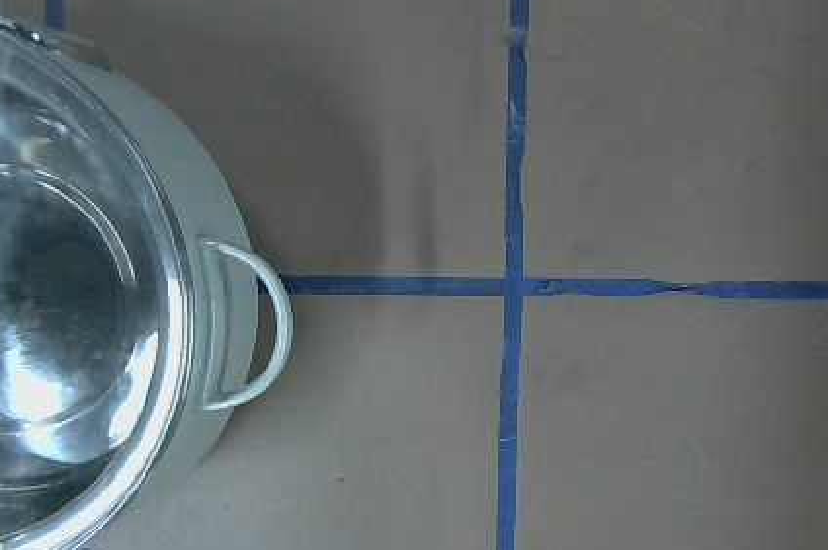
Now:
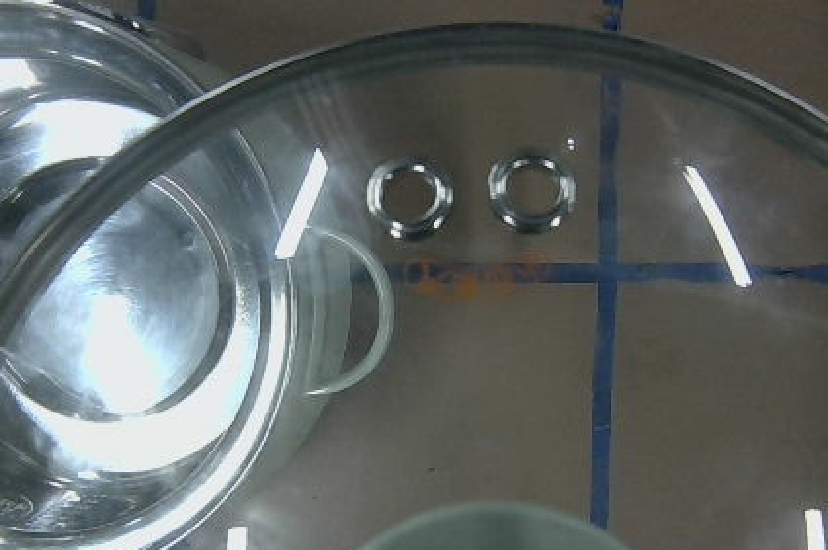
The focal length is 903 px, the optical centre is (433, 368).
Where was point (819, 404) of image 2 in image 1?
[715, 417]
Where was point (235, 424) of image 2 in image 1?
[132, 437]
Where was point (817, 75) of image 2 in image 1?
[712, 100]
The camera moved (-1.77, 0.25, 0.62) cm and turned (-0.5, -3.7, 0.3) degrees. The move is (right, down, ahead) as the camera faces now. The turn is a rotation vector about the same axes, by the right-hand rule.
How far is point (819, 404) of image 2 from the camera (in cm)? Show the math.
In image 1: (715, 417)
Lens distortion: small
With the camera's turn undone = (715, 417) rotated by (0.5, 3.7, -0.3) degrees = (781, 408)
Shift in x = 781 - 819 = -38 px
Pixels from centre = 781 - 433 = 348 px
Depth = (focal length * move right - pixels from centre * move ahead) / shift = (903 * (-1.77) - 348 * 0.62) / (-38) = (-1598.31 - 215.76) / (-38) = -1814.07 / (-38) = 47.7 cm
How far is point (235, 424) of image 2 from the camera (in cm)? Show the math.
In image 1: (132, 437)
Lens distortion: small
With the camera's turn undone = (132, 437) rotated by (0.5, 3.7, -0.3) degrees = (196, 429)
Shift in x = 196 - 235 = -39 px
Pixels from centre = 196 - 433 = -237 px
Depth = (focal length * move right - pixels from centre * move ahead) / shift = (903 * (-1.77) - (-237) * 0.62) / (-39) = (-1598.31 - (-146.94)) / (-39) = -1451.37 / (-39) = 37.2 cm
